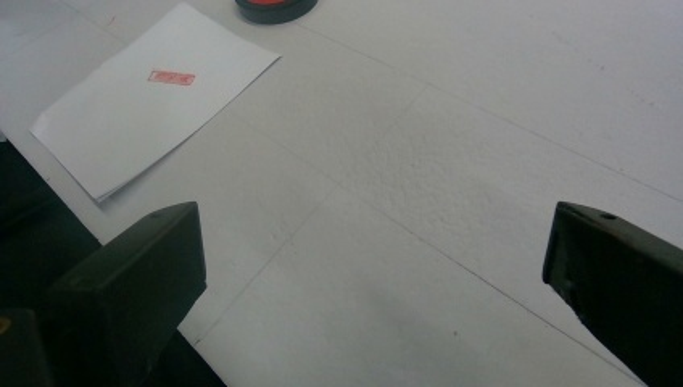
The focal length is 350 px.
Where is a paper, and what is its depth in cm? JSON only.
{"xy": [153, 104], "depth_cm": 24.1}
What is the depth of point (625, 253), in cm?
6.7
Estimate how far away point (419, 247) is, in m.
0.176
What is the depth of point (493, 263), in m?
0.169
